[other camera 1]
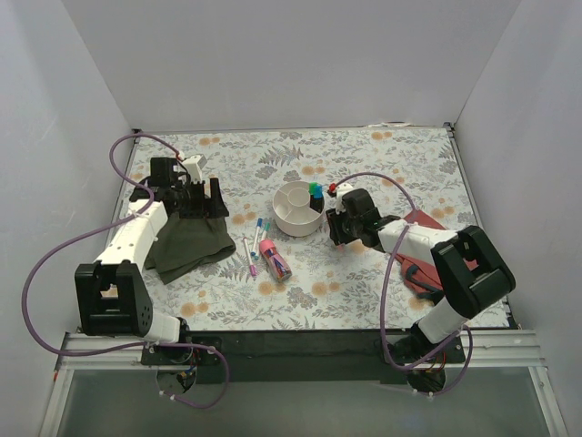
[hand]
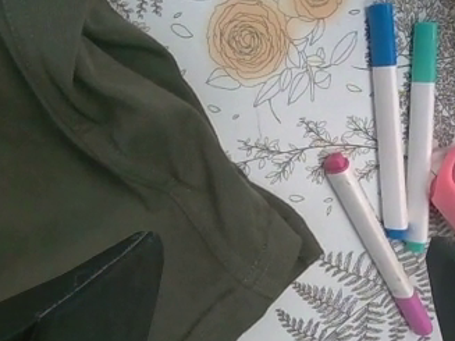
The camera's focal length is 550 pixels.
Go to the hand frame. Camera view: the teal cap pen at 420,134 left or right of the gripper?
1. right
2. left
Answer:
1
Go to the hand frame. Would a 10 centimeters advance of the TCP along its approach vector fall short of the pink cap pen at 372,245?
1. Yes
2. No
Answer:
2
